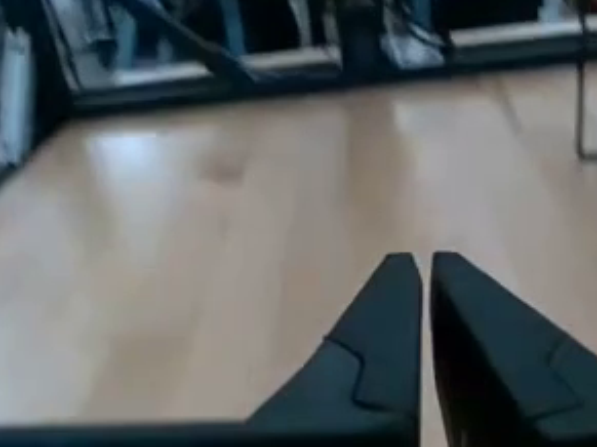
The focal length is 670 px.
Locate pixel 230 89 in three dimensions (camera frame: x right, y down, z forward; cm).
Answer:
(-7.7, -15.8, 78.3)

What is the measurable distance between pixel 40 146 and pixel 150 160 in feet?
0.543

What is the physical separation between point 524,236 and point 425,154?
0.158 metres

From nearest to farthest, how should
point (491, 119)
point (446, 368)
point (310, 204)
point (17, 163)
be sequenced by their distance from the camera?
point (446, 368) < point (310, 204) < point (491, 119) < point (17, 163)

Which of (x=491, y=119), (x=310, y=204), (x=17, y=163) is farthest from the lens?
(x=17, y=163)

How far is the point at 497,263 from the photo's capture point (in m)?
0.405

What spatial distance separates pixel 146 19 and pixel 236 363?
0.529 metres

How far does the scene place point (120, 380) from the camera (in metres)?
0.370

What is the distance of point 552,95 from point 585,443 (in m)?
0.653

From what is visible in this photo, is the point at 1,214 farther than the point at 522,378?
Yes

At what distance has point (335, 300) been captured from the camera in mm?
401

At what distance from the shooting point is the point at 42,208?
1.948 feet

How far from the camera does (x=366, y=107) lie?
696 mm

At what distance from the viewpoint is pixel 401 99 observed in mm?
707

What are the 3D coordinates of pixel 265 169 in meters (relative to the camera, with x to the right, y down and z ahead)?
(-0.027, -0.049, 0.591)

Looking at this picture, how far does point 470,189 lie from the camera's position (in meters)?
0.499

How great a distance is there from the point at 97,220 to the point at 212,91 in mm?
284

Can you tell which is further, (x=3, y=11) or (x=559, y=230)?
(x=3, y=11)

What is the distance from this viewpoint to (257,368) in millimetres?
359

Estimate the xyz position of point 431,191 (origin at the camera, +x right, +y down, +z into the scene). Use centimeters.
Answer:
(10.3, -2.5, 50.5)

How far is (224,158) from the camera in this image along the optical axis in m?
0.632

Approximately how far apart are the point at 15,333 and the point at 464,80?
20.35 inches

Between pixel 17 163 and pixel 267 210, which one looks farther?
pixel 17 163
